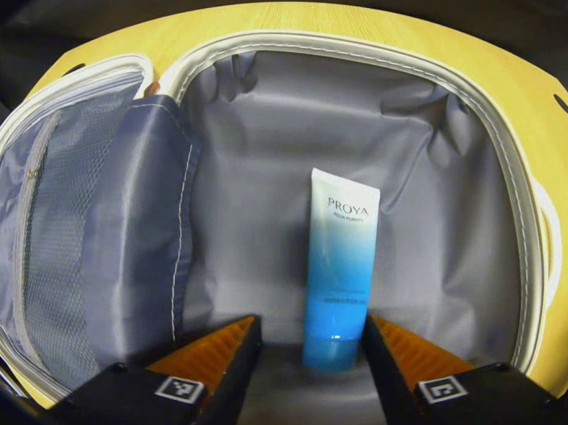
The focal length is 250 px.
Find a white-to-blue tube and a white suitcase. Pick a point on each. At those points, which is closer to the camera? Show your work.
White-to-blue tube: pixel (337, 270), depth: about 13.4 cm
White suitcase: pixel (532, 262), depth: about 10.7 cm
Compare the depths: 10.7 < 13.4
Closer: white suitcase
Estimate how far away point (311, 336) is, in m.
0.13
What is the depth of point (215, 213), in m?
0.15
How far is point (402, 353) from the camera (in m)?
0.09
